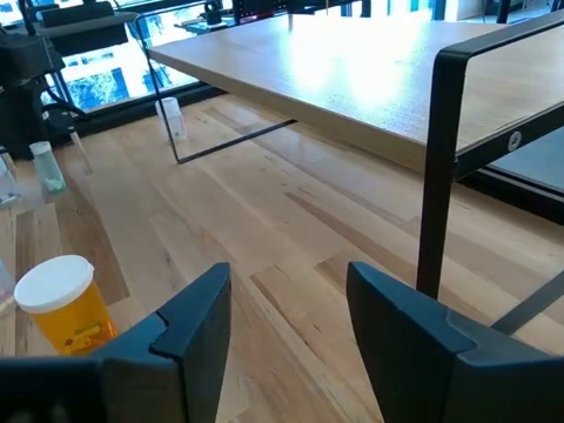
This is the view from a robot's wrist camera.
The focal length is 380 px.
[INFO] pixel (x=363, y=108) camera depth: 0.180 meters.
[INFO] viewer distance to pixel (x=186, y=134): 0.591 meters.
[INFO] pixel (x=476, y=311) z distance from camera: 0.256 meters.
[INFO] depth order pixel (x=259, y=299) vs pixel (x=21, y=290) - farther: Pixel (x=259, y=299).
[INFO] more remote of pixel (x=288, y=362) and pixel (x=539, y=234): Pixel (x=539, y=234).
